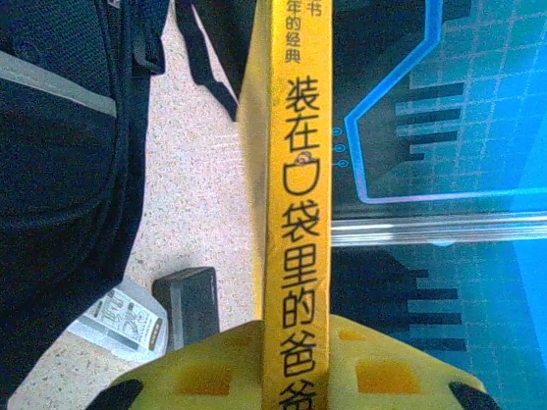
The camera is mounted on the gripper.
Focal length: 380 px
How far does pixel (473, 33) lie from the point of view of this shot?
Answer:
413 millimeters or so.
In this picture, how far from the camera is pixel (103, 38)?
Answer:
Approximately 199 millimeters.
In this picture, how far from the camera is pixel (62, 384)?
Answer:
Roughly 229 millimeters.
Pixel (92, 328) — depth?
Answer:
234 millimeters.
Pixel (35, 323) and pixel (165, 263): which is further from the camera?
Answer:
I think pixel (165, 263).
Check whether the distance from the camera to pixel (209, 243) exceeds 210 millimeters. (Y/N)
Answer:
Y
